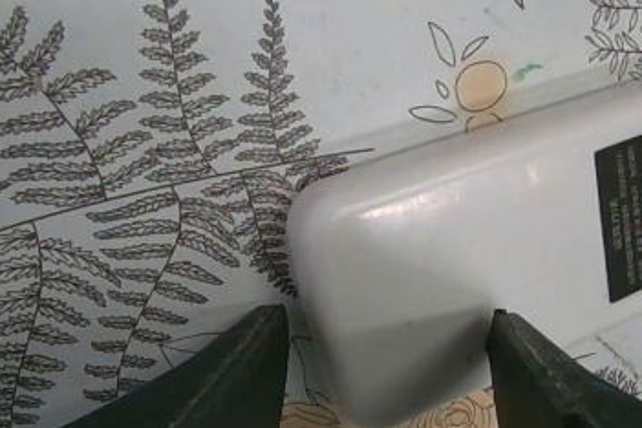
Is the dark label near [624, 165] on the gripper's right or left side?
right
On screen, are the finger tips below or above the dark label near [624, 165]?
below
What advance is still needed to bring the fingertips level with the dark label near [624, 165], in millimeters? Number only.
30
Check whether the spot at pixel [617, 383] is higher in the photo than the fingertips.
no
